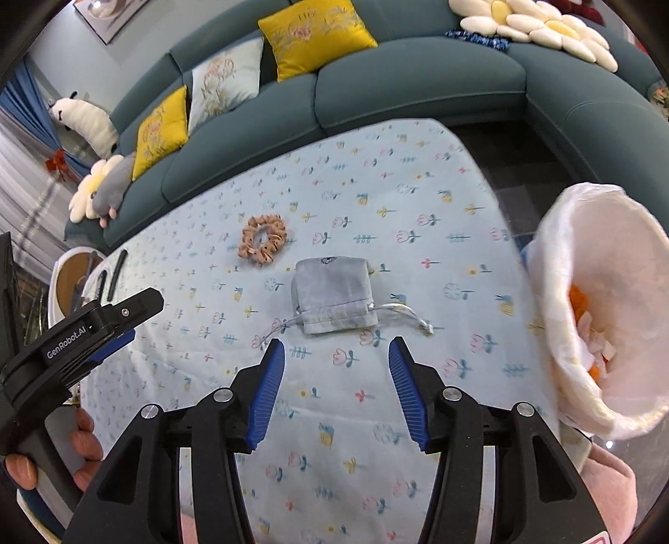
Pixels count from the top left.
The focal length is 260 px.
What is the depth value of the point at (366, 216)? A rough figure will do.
29 cm.
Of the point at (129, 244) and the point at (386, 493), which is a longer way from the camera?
The point at (129, 244).
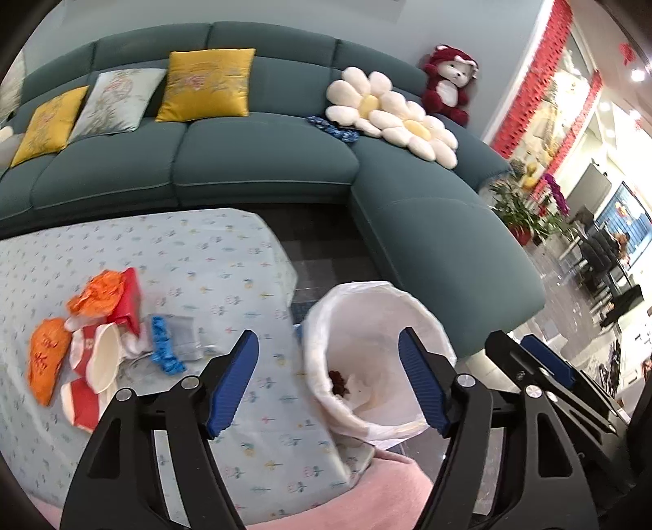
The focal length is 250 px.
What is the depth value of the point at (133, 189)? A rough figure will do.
64 cm.
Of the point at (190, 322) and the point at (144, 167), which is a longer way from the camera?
The point at (144, 167).
